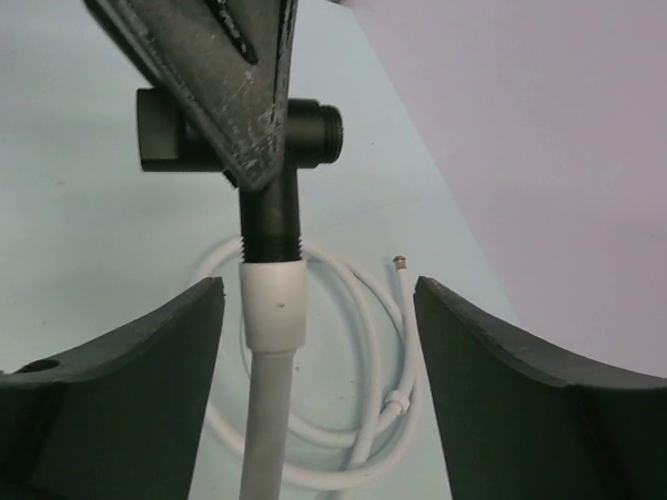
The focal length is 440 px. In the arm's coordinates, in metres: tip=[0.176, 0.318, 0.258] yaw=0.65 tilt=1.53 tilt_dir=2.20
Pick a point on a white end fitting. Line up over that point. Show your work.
White end fitting: pixel (273, 288)
Spot straight below the gripper: (130, 422)
Error right in the image ≈ -0.020 m (as if seen from straight overhead; perspective puts the point's pixel right of the landing spot)
Error up in the image ≈ -0.010 m (as if seen from straight overhead; perspective puts the point's pixel above the landing spot)
Image right, in the arm's axes = (cos(yaw), sin(yaw)) = (cos(0.65), sin(0.65)) = (0.796, 0.605)
Image up, in the arm's axes = (-sin(yaw), cos(yaw)) = (-0.605, 0.796)
Move = error right * image right + error up * image up = -0.020 * (0.796, 0.605) + (-0.010) * (-0.605, 0.796) = (-0.010, -0.020) m
Target = tip + move = (0.176, 0.318) + (-0.010, -0.020) = (0.166, 0.298) m
Distance to move = sqrt((-0.010)^2 + (-0.020)^2) = 0.022 m
Lined up before the move (within 0.02 m)? 0.022 >= 0.02, so no
